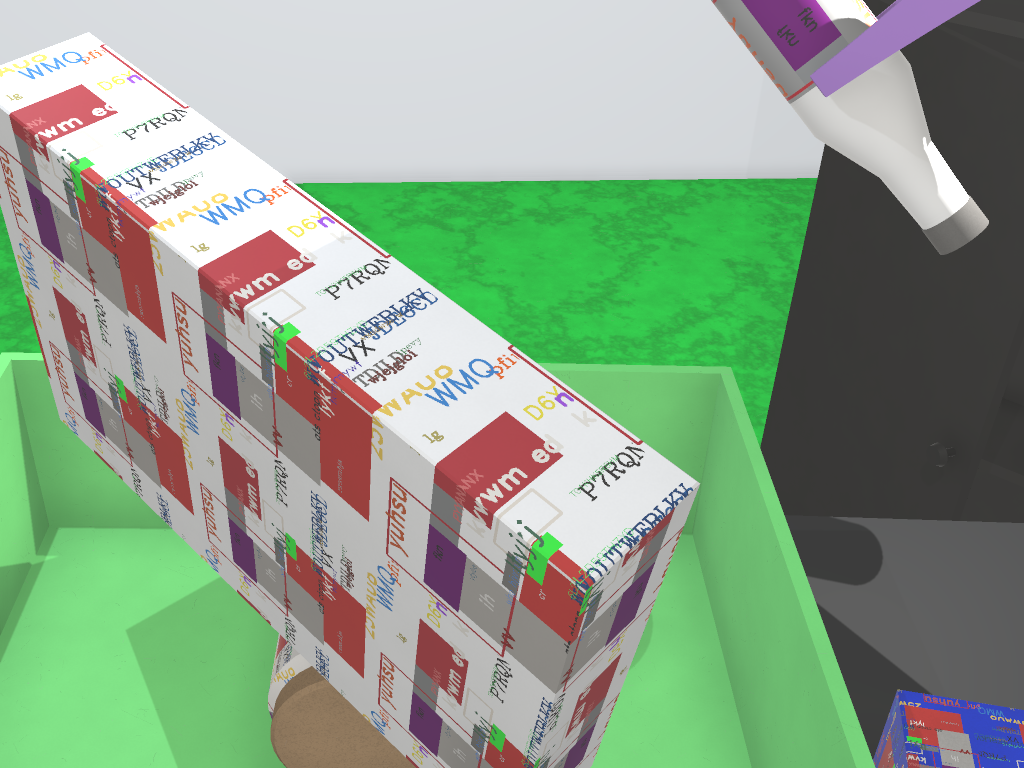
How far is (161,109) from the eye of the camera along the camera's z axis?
1.373 ft

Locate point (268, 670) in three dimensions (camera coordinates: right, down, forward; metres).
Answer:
(-0.127, 0.149, 0.597)

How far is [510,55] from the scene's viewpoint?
2.761 m

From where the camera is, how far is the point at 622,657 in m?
0.390

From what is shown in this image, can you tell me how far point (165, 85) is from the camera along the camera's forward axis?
2691 mm

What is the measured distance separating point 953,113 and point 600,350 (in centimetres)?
110.7

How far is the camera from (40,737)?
0.555 metres

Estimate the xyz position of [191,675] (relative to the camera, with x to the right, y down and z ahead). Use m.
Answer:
(-0.165, 0.150, 0.592)

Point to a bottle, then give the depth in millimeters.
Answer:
(860, 108), 589 millimeters

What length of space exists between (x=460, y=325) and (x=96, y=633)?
358mm

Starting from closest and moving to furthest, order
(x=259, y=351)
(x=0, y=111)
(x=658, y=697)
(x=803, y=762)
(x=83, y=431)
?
1. (x=259, y=351)
2. (x=0, y=111)
3. (x=803, y=762)
4. (x=83, y=431)
5. (x=658, y=697)

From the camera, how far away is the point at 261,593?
48.6 centimetres

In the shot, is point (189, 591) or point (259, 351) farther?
point (189, 591)

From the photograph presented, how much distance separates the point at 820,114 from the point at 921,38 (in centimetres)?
77.5

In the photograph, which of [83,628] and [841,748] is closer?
[841,748]

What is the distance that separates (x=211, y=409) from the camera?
16.46 inches

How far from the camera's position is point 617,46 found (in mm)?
2784

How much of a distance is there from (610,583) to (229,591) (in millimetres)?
380
